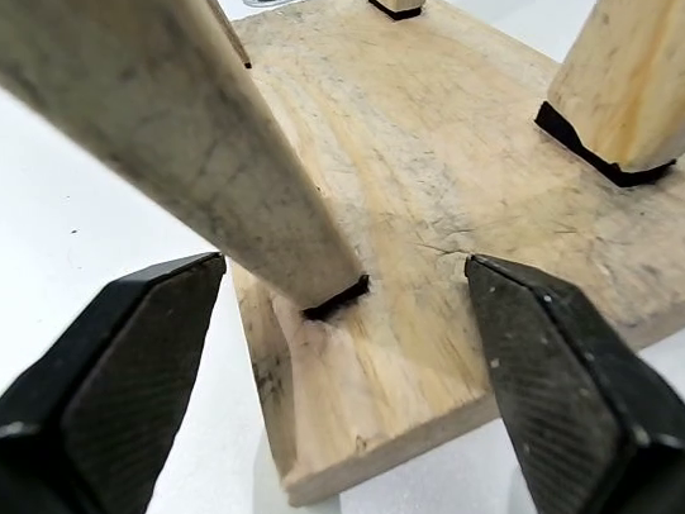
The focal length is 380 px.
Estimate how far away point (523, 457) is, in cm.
7.1
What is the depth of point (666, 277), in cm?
9.3
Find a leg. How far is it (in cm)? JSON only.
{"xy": [87, 18], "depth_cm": 4.4}
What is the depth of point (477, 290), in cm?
8.9
